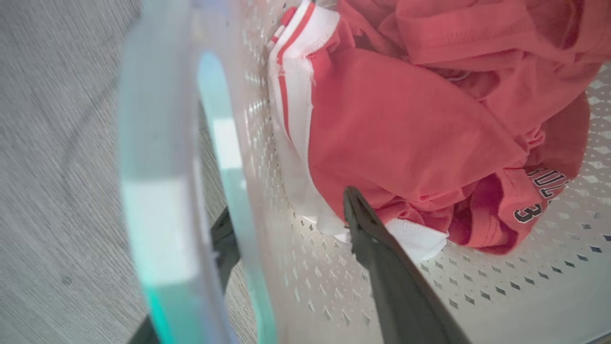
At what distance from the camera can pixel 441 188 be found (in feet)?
0.440

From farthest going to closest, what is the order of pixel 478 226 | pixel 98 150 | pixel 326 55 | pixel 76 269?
pixel 76 269 > pixel 98 150 > pixel 478 226 > pixel 326 55

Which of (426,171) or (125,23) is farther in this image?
(125,23)

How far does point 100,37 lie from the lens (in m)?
0.163

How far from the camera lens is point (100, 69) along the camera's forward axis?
0.169 metres

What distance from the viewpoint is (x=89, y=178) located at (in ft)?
0.637

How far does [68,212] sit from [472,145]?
1.041ft

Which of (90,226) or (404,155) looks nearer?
(404,155)

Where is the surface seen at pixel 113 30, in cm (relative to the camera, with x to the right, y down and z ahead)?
(-13.9, -9.9, 16.3)

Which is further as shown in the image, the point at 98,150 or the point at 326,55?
the point at 98,150

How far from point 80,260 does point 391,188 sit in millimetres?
290

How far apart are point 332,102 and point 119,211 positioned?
214mm

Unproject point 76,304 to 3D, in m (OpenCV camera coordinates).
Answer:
(-0.240, 0.145, 0.231)

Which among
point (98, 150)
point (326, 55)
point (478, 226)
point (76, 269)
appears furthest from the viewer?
point (76, 269)

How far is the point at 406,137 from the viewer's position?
0.128 metres

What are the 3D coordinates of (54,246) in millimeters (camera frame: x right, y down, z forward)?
(-236, 76, 207)

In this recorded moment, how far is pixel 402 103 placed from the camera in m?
0.123

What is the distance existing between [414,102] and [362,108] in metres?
0.028

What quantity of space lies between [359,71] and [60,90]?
221 mm

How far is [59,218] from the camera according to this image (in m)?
0.200

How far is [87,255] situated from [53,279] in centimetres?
5.0

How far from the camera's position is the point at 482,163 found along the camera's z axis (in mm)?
130

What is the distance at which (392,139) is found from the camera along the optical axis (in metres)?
0.129
